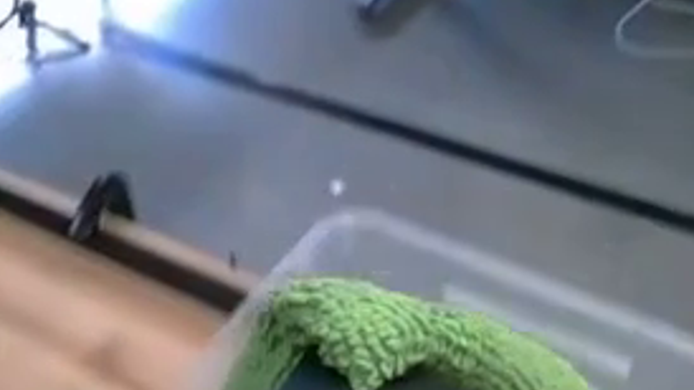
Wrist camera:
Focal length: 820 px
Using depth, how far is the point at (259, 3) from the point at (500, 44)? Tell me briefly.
Roughly 80 cm.

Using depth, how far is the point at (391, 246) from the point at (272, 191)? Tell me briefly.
Roughly 157 cm.

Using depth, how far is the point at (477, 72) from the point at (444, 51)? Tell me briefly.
Roughly 14 cm.

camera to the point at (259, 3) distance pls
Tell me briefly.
About 276 cm.

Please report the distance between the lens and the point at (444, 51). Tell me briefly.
255 cm from the camera.

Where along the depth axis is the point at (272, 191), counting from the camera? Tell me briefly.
The camera is 205 cm from the point at (272, 191).

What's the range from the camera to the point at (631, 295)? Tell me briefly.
Approximately 183 cm.

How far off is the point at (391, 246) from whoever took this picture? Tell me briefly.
Looks like 50 cm.

